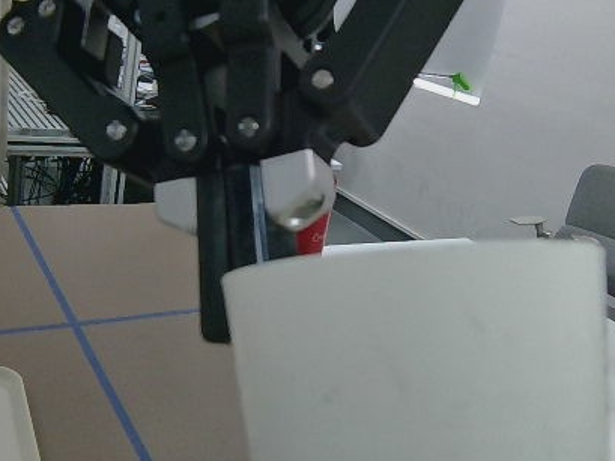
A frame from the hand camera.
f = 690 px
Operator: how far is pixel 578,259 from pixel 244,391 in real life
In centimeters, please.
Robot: Straight line: 6.9 cm.
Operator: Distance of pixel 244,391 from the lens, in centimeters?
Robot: Pixel 244,391 sits about 14.1 cm away.
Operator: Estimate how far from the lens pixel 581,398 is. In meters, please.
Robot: The camera is 0.124 m from pixel 581,398.
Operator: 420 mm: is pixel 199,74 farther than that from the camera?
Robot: No.
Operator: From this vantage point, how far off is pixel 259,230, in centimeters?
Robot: Pixel 259,230 sits about 17.1 cm away.
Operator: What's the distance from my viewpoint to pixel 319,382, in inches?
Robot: Looks like 4.9 in.
